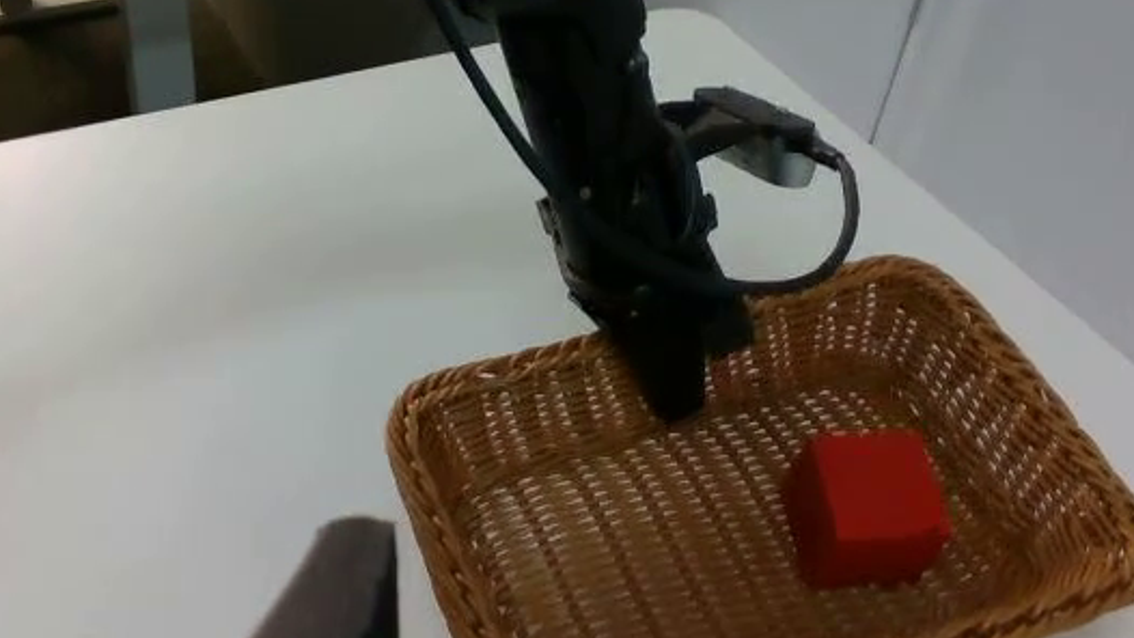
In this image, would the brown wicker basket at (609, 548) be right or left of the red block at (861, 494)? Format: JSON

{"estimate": "left"}

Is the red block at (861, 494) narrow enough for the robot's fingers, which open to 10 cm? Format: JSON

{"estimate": true}

